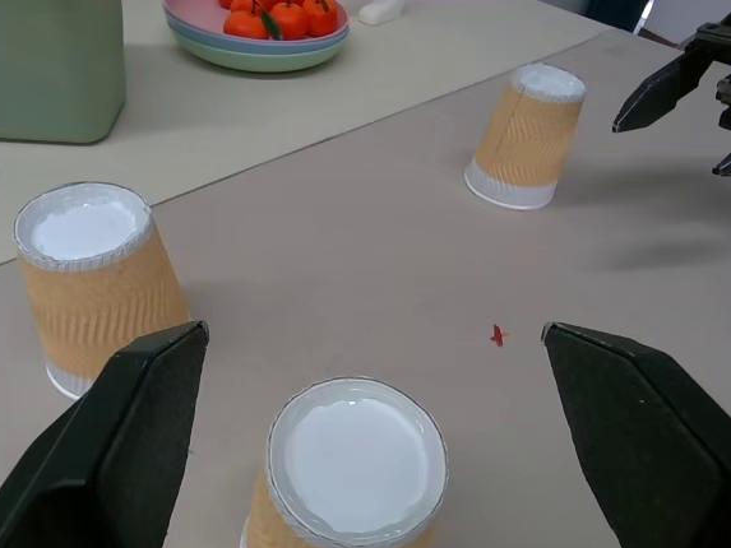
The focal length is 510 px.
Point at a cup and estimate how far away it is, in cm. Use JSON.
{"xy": [105, 289], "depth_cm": 20.3}
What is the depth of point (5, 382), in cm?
24.3
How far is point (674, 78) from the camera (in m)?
0.307
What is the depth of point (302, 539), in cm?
13.5
